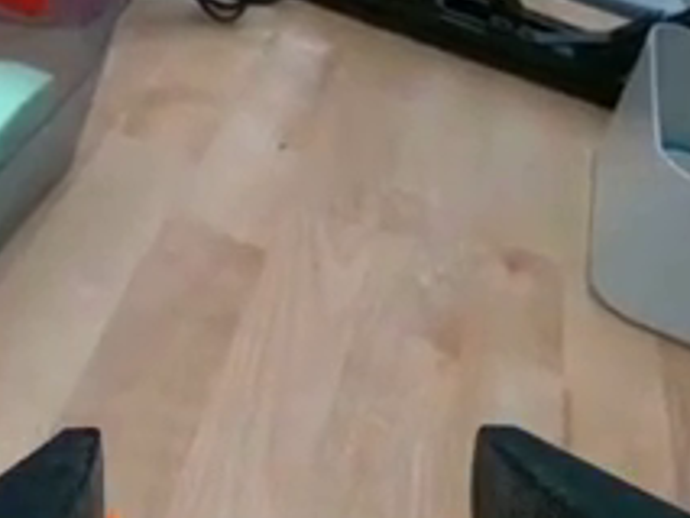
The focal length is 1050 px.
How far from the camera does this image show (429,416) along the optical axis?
427 millimetres

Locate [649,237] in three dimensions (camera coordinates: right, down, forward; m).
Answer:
(0.135, -0.009, 0.503)

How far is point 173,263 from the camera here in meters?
0.448

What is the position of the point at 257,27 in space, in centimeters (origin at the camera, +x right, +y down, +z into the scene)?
(-5.6, -14.3, 65.1)

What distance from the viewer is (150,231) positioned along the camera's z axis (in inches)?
18.09

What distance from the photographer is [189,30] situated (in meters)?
0.623

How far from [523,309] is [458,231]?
57mm

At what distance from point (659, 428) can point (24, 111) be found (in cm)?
30.0

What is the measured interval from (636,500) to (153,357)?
325mm

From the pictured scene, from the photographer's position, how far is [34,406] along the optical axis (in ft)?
1.182

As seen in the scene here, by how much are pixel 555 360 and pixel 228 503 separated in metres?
0.187

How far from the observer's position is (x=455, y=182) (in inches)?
22.79

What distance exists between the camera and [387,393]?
1.407 ft

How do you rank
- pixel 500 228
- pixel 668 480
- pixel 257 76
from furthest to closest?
pixel 257 76 > pixel 500 228 > pixel 668 480

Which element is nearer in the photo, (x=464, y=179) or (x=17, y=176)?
(x=17, y=176)

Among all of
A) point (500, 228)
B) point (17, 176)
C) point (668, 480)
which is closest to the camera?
point (17, 176)

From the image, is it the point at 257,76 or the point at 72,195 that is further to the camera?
the point at 257,76

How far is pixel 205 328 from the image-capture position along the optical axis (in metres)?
0.424

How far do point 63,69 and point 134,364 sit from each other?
0.154m

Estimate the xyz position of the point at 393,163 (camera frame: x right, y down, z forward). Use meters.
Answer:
(0.023, -0.051, 0.574)

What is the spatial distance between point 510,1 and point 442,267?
0.290 m

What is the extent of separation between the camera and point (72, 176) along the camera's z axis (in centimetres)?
47.3
